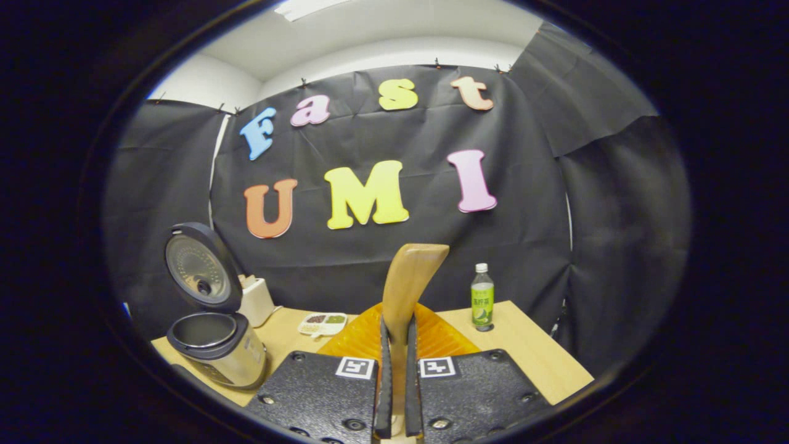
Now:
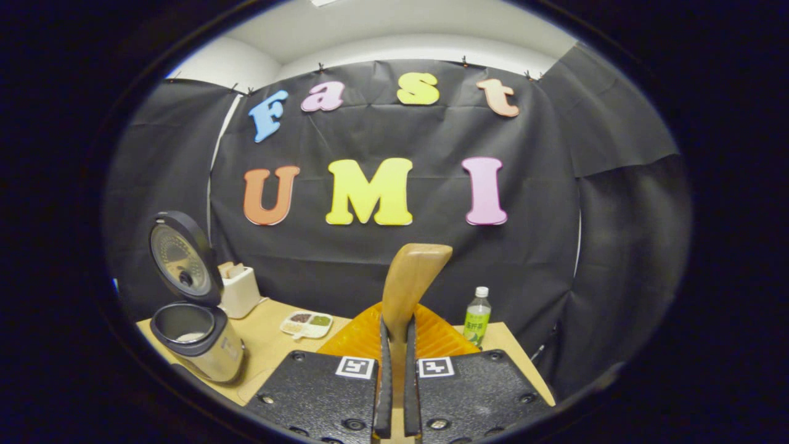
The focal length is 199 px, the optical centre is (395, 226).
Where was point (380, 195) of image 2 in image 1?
[375, 196]
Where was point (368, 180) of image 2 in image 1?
[363, 184]
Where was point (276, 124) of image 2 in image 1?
[268, 141]
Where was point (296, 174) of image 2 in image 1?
[294, 187]
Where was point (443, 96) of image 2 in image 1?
[421, 99]
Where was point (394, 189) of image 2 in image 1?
[388, 189]
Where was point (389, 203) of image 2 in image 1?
[385, 203]
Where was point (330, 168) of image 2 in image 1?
[326, 177]
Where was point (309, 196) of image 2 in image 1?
[309, 205]
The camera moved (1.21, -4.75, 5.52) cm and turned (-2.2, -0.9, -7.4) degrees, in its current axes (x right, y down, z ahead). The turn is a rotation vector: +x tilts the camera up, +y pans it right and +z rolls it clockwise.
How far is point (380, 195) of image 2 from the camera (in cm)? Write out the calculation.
Same point in image 1: (375, 196)
Lens distortion: small
With the camera's turn undone = (375, 196) rotated by (2.2, 0.9, 7.4) degrees = (383, 186)
Parallax in y = 186 - 195 = -9 px, too small to triangulate
Estimated depth ≈ 80.7 cm
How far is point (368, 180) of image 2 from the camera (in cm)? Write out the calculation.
Same point in image 1: (363, 184)
Lens distortion: too large to triangulate
Estimated depth ≈ 81.3 cm
